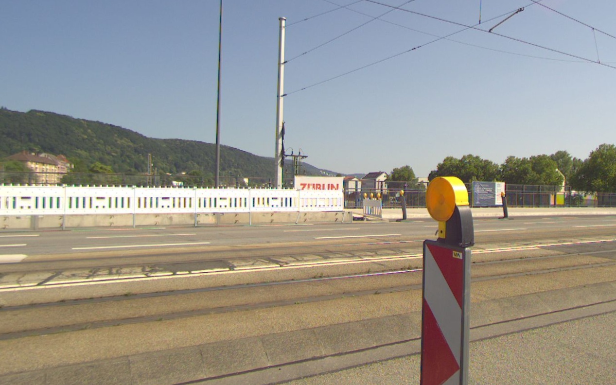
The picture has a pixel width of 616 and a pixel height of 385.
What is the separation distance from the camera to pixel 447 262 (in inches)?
300

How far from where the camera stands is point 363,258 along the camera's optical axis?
306 inches

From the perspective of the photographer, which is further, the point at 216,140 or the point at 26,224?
the point at 216,140

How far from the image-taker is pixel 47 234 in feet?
46.4

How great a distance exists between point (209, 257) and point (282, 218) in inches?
488

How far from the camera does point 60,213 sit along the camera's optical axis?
17.0m

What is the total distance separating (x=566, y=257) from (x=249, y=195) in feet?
45.5

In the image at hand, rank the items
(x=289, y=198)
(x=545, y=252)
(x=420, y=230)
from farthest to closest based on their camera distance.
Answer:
(x=289, y=198), (x=420, y=230), (x=545, y=252)

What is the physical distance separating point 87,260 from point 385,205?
24.8 meters

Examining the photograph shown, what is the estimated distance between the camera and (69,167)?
24.7 m

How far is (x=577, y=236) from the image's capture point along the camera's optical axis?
1118cm

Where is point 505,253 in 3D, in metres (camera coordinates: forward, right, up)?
(8.52, 3.63, -1.08)

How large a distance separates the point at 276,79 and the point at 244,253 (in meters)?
16.9

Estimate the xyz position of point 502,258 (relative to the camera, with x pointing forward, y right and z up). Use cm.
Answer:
(803, 337, -110)

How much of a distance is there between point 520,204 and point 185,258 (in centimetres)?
3276

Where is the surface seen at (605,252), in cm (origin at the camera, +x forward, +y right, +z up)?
(881, 576, -111)

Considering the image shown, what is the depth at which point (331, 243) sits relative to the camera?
9.92 m

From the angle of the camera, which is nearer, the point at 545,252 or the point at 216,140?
the point at 545,252

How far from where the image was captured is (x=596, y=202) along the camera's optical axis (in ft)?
139

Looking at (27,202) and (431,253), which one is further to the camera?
(27,202)

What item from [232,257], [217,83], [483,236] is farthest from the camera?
[217,83]

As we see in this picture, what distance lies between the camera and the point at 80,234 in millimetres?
13948

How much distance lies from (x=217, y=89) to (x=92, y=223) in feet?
28.0
